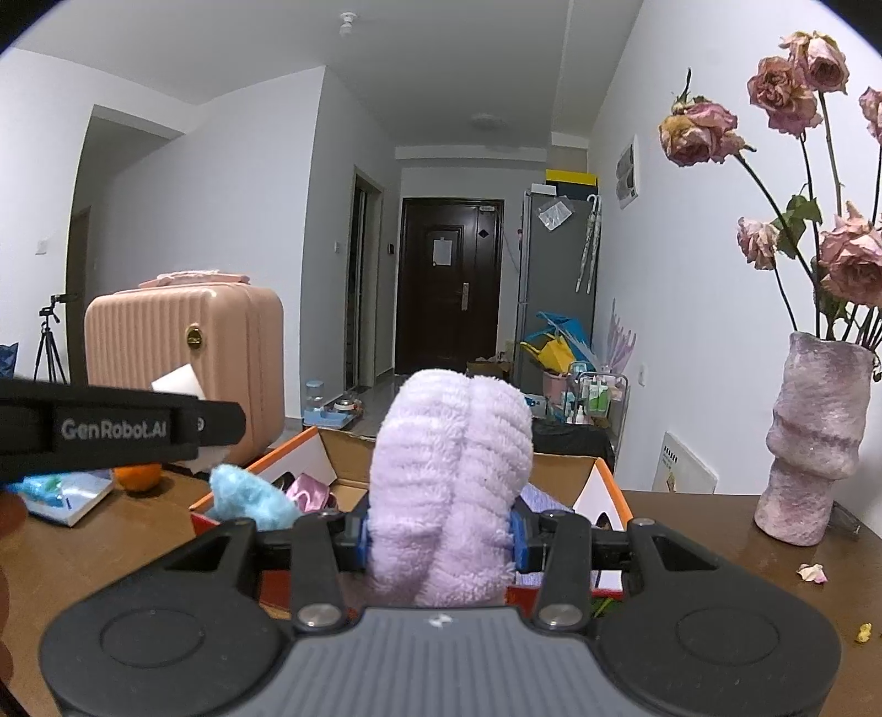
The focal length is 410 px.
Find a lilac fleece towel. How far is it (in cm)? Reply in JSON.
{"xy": [451, 464], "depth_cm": 11.5}
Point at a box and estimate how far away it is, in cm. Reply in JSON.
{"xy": [335, 459], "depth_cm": 47.2}
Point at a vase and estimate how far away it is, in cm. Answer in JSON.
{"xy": [794, 439], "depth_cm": 32.6}
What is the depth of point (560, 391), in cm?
241.6
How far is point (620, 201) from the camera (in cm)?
195.0
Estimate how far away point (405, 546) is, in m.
0.098
